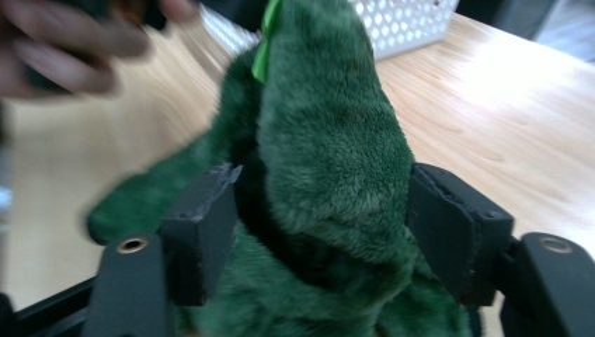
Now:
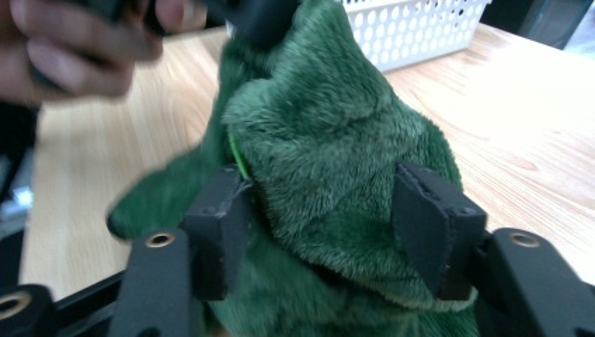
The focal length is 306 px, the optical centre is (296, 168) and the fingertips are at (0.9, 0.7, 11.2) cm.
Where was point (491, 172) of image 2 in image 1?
[463, 163]
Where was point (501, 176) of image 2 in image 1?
[471, 167]
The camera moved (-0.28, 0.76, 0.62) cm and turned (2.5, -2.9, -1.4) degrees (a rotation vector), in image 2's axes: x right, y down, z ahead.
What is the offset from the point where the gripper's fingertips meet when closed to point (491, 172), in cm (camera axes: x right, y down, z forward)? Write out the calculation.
Same point in image 1: (463, 163)
Lens distortion: small
Without the rotation = (463, 163) rotated by (-2.5, 2.9, 1.4) degrees = (484, 181)
Shift in y = 181 - 172 = 9 px, too small to triangulate
Estimated depth ~ 23.6 cm
Right of the camera ~ 15.2 cm
Down from the camera ~ 0.3 cm
From the fingertips = (right, down, depth) - fingertips = (15.2, 0.3, 23.6) - (0.9, 0.7, 11.2) = (14.3, -0.4, 12.4) cm
Between the fingers? no
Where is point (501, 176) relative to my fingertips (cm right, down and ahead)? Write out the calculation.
Same point in image 1: (471, 167)
Lens distortion: small
Without the rotation = (471, 167) rotated by (-2.5, 2.9, 1.4) degrees = (492, 185)
Shift in x = 492 - 501 = -9 px, too small to triangulate
Estimated depth ~ 23.2 cm
Right of the camera ~ 15.7 cm
Down from the camera ~ 0.6 cm
From the fingertips = (right, down, depth) - fingertips = (15.7, 0.6, 23.2) - (0.9, 0.7, 11.2) = (14.8, -0.1, 12.0) cm
Between the fingers? no
